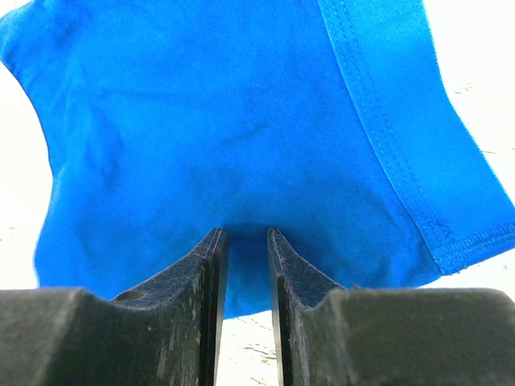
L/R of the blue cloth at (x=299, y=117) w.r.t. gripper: right
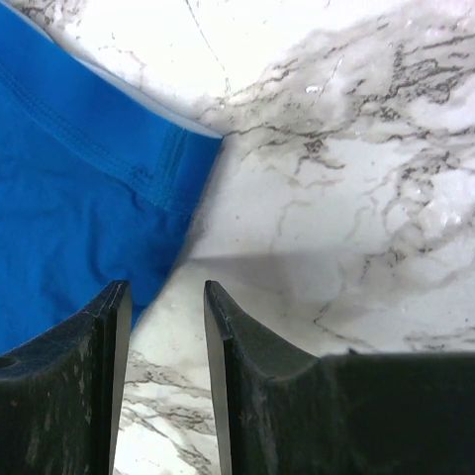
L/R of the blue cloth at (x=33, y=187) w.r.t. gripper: left
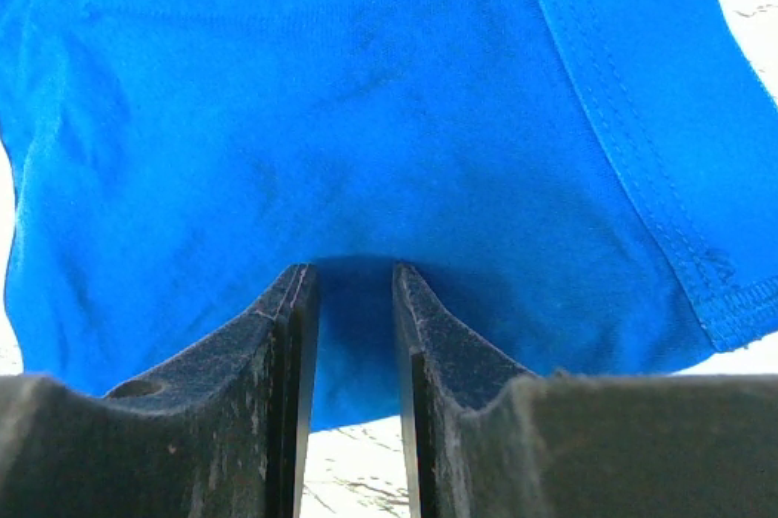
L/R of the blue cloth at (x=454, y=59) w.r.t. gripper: right
